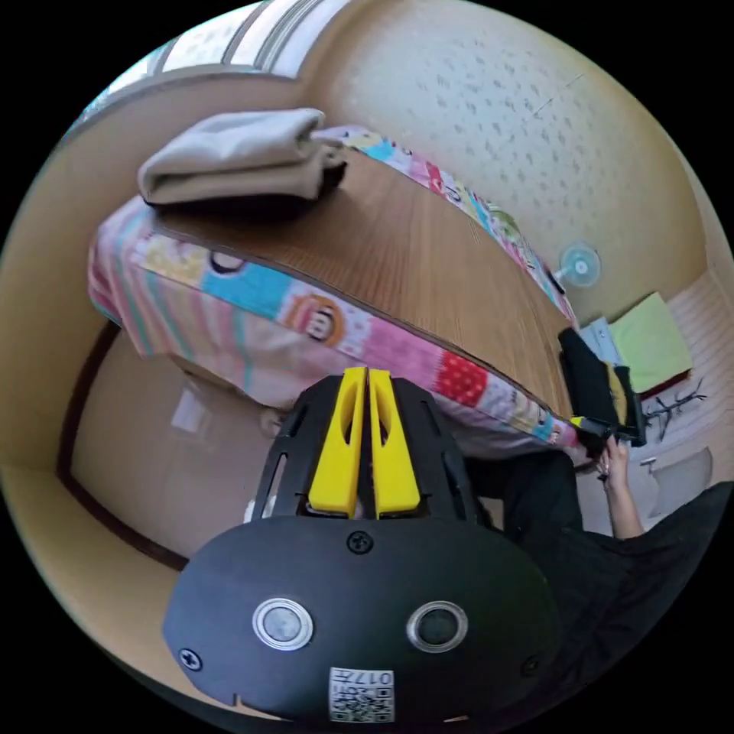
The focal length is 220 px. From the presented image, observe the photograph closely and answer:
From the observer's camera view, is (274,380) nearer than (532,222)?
Yes

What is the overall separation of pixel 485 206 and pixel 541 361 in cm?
133.5

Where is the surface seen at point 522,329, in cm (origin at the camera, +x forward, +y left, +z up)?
(53.7, -45.5, 13.4)

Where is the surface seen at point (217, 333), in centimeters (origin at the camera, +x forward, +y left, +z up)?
(27.7, 23.0, 6.2)

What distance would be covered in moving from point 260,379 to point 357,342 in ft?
0.664

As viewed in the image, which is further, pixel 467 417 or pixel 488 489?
pixel 488 489

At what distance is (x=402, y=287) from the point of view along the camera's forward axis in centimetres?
34.8

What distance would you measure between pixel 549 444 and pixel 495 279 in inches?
21.40

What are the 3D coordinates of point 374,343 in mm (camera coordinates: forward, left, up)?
(289, -7, 42)

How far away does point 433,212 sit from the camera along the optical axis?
59.6 cm

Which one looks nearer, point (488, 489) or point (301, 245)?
point (301, 245)

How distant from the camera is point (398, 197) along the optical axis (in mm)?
524

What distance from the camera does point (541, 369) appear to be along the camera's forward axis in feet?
1.679

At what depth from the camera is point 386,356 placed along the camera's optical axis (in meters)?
0.294

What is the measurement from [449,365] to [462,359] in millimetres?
35

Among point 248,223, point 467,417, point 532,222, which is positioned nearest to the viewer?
point 248,223

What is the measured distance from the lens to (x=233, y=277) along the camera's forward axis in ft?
0.744

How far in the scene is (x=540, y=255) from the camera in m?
1.385

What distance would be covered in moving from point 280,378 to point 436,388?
0.251m

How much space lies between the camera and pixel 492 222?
1.023 metres

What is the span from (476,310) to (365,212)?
0.331 metres

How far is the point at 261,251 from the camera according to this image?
0.252 m

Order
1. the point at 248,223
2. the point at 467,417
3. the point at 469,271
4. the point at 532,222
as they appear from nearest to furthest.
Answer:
1. the point at 248,223
2. the point at 467,417
3. the point at 469,271
4. the point at 532,222
